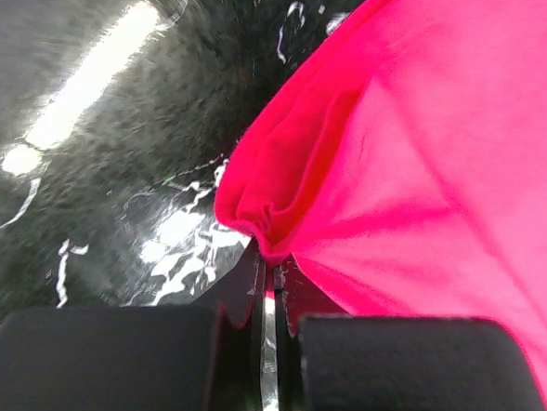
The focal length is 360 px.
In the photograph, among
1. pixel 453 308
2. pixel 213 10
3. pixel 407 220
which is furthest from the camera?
pixel 453 308

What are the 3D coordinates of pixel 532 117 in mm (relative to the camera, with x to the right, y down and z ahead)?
(133, -45, 183)

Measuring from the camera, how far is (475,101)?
0.175 meters

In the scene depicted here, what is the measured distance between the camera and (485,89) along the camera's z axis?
174mm

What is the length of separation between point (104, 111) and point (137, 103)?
14mm

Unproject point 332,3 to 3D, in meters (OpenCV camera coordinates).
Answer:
(0.024, -0.084, 0.150)

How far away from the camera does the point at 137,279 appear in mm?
183

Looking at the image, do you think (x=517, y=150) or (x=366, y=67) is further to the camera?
(x=517, y=150)

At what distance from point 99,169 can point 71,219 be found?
2.8cm

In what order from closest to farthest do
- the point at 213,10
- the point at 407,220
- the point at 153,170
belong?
1. the point at 213,10
2. the point at 153,170
3. the point at 407,220

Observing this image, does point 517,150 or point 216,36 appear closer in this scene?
point 216,36

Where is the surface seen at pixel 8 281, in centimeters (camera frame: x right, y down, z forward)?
(-12.6, 3.6, 17.2)

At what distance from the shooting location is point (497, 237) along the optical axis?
20.6 centimetres

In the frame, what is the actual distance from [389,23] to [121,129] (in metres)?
0.125

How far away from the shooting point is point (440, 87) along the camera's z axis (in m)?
0.170

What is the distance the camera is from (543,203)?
0.204m

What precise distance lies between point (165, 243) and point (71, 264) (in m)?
0.046

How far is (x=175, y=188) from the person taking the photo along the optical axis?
16.8 cm

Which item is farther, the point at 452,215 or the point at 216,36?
the point at 452,215

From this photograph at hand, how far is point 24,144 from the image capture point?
150mm

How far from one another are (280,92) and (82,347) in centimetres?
14.1

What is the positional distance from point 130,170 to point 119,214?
22mm

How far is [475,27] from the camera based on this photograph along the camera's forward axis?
0.162m
